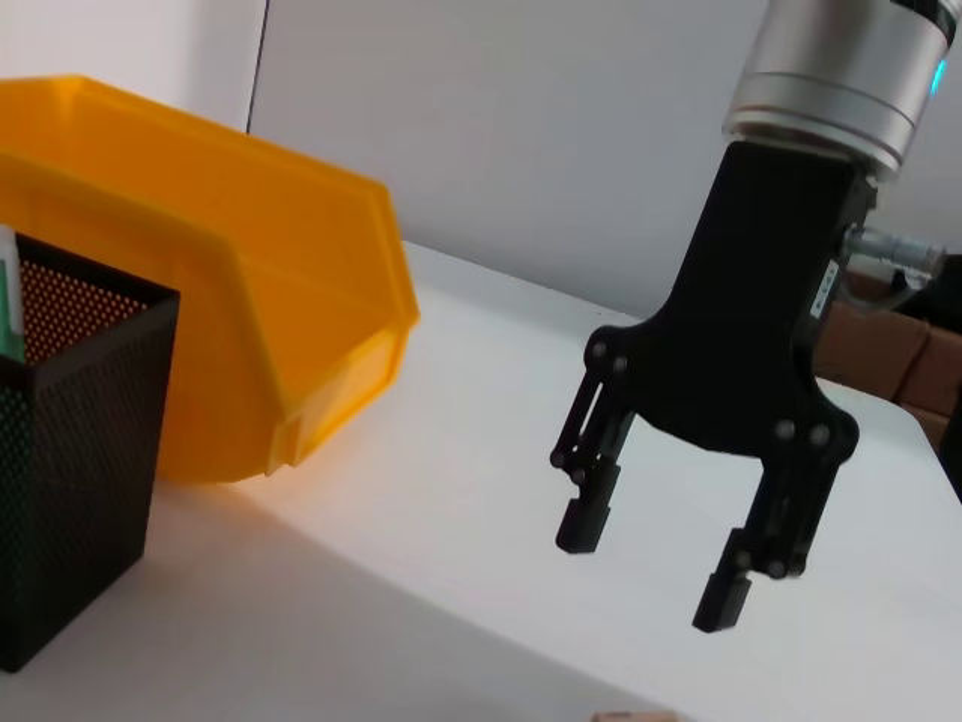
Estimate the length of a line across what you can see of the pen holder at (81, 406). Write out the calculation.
Physical span ≈ 12.4 cm
Edges: (46, 643), (99, 265)
Span in pixels = √((99 − 46)² + (643 − 265)²) = 382 px
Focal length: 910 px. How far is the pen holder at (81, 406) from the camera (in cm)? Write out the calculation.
Depth = focal length × physical span / span in pixels = 910 × 12.4 / 382 = 29.5 cm
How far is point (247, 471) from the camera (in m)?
0.369
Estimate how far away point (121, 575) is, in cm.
33.5
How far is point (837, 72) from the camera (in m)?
0.246
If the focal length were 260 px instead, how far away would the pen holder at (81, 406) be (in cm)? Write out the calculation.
Depth = focal length × physical span / span in pixels = 260 × 12.4 / 382 = 8.4 cm
